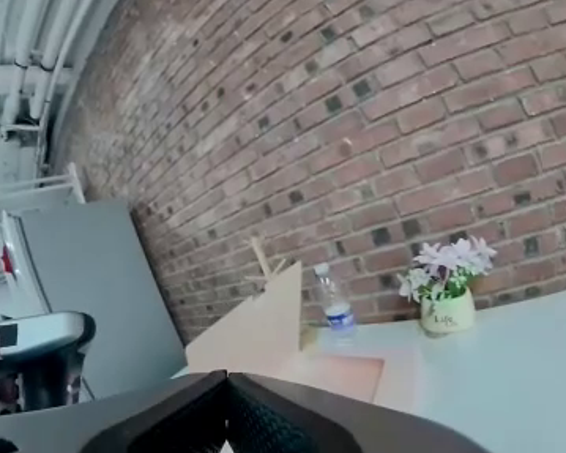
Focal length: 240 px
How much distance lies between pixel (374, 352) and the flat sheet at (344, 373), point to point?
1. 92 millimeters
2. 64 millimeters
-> 1. 92 millimeters
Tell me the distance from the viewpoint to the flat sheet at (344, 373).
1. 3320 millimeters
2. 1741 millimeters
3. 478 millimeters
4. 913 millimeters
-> 3. 478 millimeters
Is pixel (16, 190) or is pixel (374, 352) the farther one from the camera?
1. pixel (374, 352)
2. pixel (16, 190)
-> 2. pixel (16, 190)
